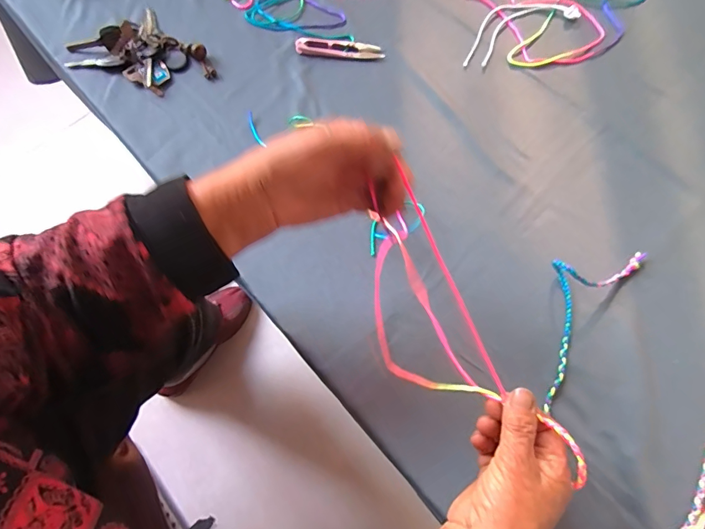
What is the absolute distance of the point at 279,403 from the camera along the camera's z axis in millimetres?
804

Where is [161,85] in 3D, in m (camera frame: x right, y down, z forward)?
(-0.223, -0.208, 0.484)

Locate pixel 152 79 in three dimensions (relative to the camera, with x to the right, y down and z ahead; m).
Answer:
(-0.231, -0.213, 0.479)

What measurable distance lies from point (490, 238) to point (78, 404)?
0.399m

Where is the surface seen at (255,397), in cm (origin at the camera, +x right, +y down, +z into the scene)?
(-18.6, 25.7, 80.0)

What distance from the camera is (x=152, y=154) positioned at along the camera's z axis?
0.463 meters

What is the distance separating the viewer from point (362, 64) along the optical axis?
485 millimetres

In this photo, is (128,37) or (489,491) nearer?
(489,491)

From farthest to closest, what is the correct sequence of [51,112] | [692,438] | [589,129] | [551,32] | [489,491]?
1. [51,112]
2. [551,32]
3. [589,129]
4. [692,438]
5. [489,491]

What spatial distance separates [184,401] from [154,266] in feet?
1.935

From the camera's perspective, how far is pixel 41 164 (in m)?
1.210

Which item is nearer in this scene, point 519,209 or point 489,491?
point 489,491

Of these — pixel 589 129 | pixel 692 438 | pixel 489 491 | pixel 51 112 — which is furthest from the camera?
pixel 51 112

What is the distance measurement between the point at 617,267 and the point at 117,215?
443mm

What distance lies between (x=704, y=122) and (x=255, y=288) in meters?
0.523

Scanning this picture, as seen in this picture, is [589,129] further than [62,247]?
Yes

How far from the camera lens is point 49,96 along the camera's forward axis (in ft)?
3.485

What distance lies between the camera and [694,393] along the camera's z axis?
0.378 m

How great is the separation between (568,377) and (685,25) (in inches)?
18.98

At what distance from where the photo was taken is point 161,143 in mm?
468

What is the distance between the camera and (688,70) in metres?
0.493

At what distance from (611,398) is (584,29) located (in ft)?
1.438

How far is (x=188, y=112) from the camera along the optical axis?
0.476m
